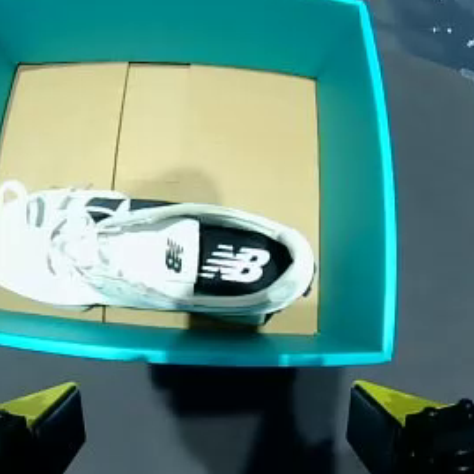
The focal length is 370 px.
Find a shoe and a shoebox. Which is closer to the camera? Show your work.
Shoe: at (64, 247), depth: about 27.3 cm
Shoebox: at (229, 92), depth: about 37.8 cm
Compare the depths: 27.3 < 37.8
Answer: shoe
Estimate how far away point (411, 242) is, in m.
0.387
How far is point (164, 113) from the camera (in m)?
0.371
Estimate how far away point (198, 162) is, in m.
0.369
